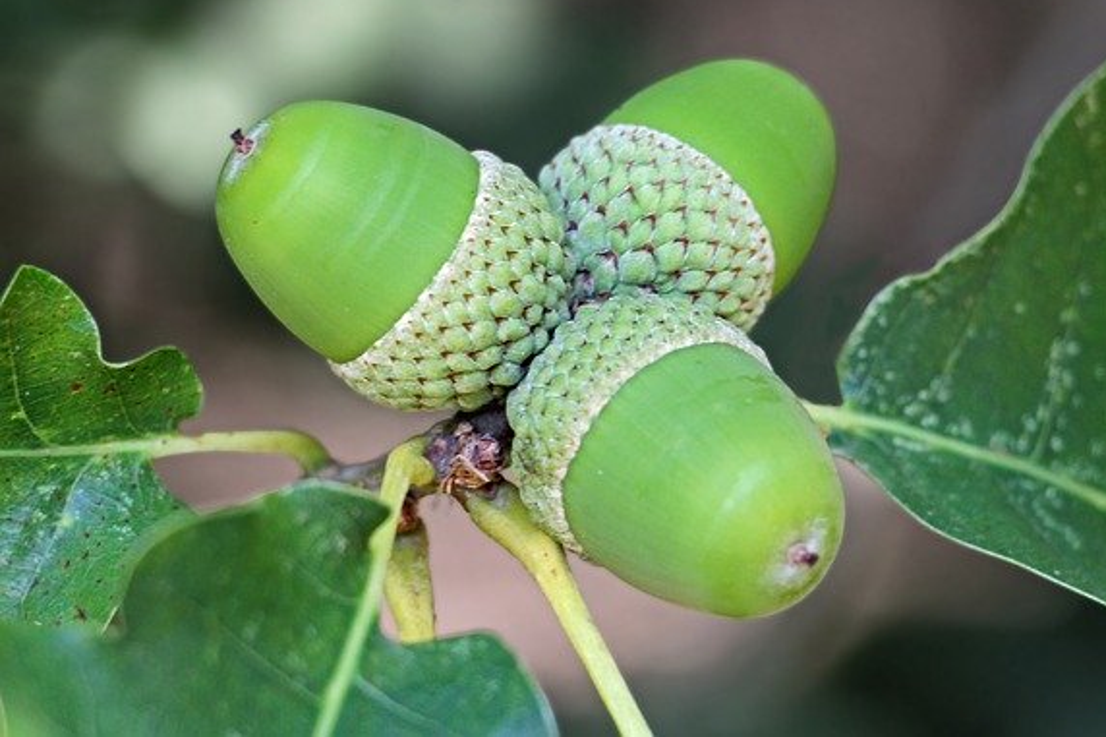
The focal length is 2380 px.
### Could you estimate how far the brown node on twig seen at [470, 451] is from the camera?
16.9 cm.

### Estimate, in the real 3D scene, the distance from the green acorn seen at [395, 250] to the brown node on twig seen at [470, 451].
1.6 cm.

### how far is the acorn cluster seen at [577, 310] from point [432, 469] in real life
1.6 cm.

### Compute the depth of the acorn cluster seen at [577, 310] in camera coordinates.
17.4 cm.

